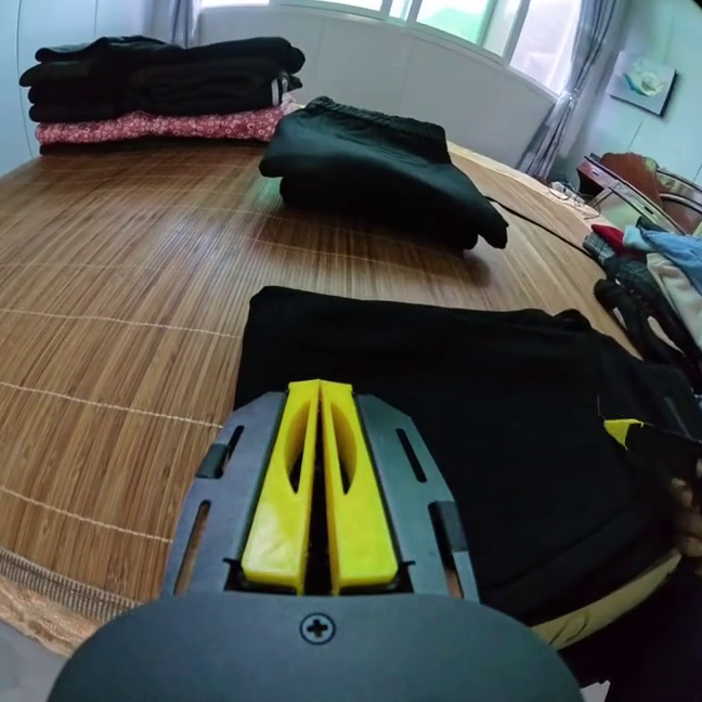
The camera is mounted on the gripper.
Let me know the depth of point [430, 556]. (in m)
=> About 0.060 meters.
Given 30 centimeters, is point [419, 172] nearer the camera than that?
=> no
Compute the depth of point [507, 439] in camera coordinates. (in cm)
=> I'd estimate 27.3 centimeters.
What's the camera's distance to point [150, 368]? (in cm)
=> Estimated at 24.3 centimeters.
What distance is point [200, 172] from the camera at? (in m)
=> I'd say 0.571 meters.
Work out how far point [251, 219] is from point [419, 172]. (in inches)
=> Estimated: 12.4 inches.
